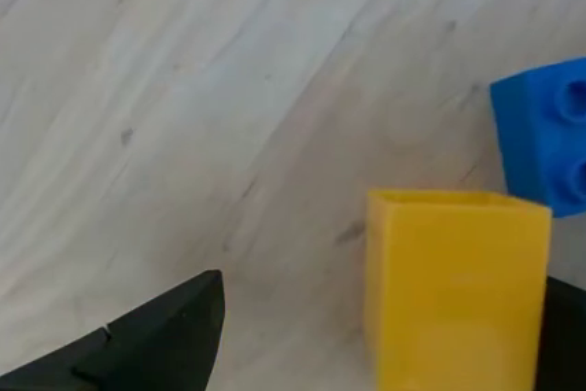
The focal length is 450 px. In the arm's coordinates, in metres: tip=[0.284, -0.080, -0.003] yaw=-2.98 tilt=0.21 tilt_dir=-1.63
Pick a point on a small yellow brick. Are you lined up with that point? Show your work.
Small yellow brick: at (456, 303)
Where the gripper would land: (363, 283)
Offset right in the picture ≈ 0.014 m
Offset up in the picture ≈ 0.005 m, ignoring height (the point only appears below the landing spot because of the viewpoint)
Picture right, in the arm's axes = (cos(yaw), sin(yaw)) = (cos(-2.98), sin(-2.98)) = (-0.987, -0.161)
Picture up, in the arm's axes = (-sin(yaw), cos(yaw)) = (0.161, -0.987)
Move = offset right · picture right + offset up · picture up = 0.014 · (-0.987, -0.161) + 0.005 · (0.161, -0.987) = (-0.013, -0.007) m
Goal = tip + move = (0.284, -0.080) + (-0.013, -0.007) = (0.271, -0.087) m
Distance to move = √((-0.013)² + (-0.007)²) = 0.015 m
Lined up (within 0.02 m)? 0.015 < 0.02, so yes
